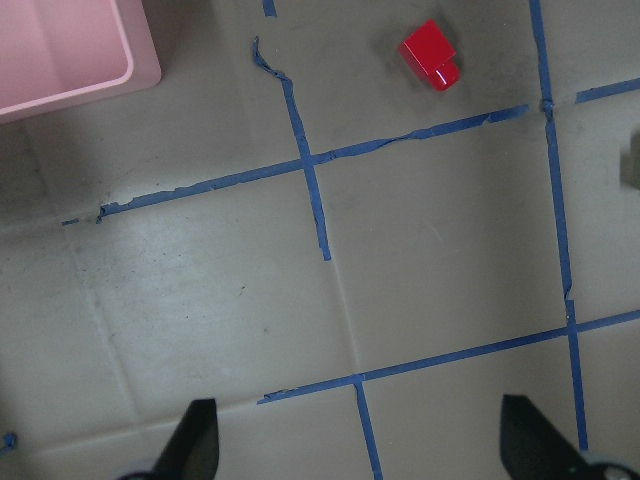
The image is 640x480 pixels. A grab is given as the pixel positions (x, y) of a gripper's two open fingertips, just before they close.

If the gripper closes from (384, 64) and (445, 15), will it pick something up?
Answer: Yes

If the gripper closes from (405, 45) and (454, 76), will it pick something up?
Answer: No

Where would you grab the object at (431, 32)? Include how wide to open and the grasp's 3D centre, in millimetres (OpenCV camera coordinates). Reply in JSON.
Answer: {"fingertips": [[407, 80], [453, 41]], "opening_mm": 54, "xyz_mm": [96, -162, 426]}

